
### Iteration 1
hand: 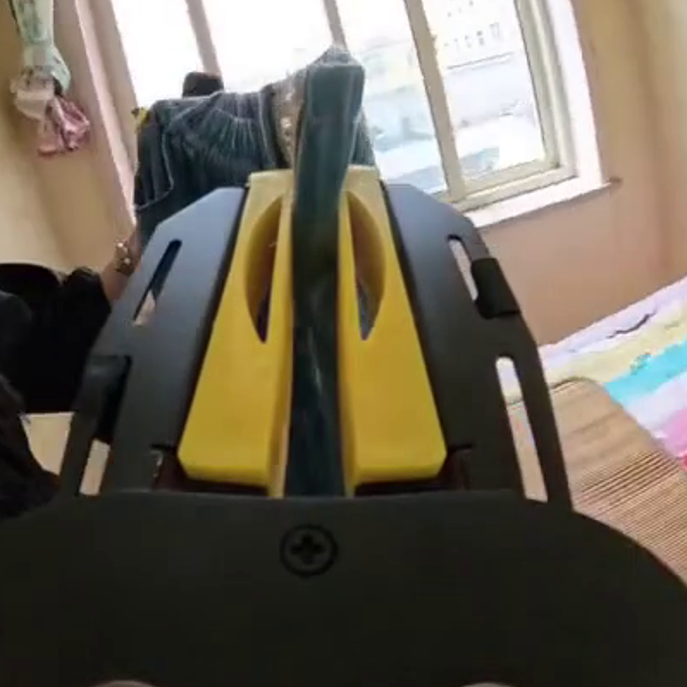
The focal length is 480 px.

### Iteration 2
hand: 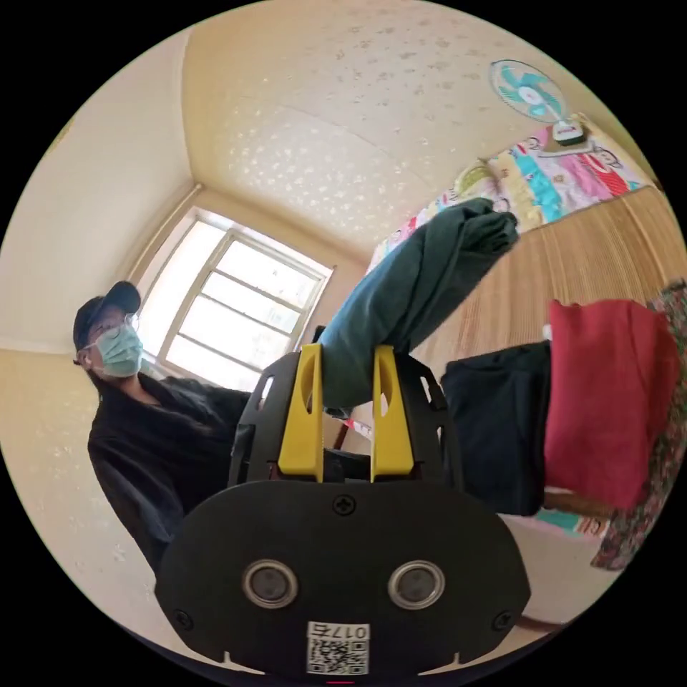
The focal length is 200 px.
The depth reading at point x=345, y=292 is 2.27 m.
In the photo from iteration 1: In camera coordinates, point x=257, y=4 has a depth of 1.57 m.
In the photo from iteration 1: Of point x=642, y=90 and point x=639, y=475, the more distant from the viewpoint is point x=642, y=90.
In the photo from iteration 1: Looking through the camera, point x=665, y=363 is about 1.25 m away.
